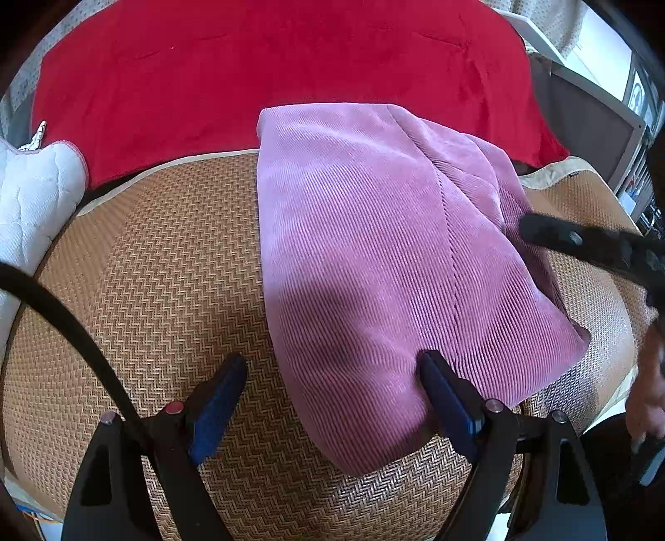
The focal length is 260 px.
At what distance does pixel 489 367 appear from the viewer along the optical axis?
0.328 feet

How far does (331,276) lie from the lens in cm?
11.2

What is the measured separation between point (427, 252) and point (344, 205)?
50 mm

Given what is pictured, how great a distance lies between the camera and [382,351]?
98mm

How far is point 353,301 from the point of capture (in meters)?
0.11

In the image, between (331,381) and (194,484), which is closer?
(194,484)

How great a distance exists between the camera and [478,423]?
0.198 feet

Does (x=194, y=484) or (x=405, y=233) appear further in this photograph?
(x=405, y=233)

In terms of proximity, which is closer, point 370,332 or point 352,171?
point 370,332

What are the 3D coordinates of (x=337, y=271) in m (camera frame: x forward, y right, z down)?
(0.113, 0.002, -0.006)

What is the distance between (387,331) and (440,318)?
0.094 ft

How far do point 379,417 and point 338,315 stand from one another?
4.4cm

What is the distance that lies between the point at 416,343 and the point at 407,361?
10 mm

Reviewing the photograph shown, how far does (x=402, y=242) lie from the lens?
0.12m

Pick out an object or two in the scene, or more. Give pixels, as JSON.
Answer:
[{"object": "red blanket", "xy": [269, 71]}, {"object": "woven straw mat", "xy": [166, 271]}]

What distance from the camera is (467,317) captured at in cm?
10.8

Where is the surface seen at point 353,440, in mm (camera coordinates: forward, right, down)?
(85, 8, 60)

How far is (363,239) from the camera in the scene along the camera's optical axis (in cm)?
12.2
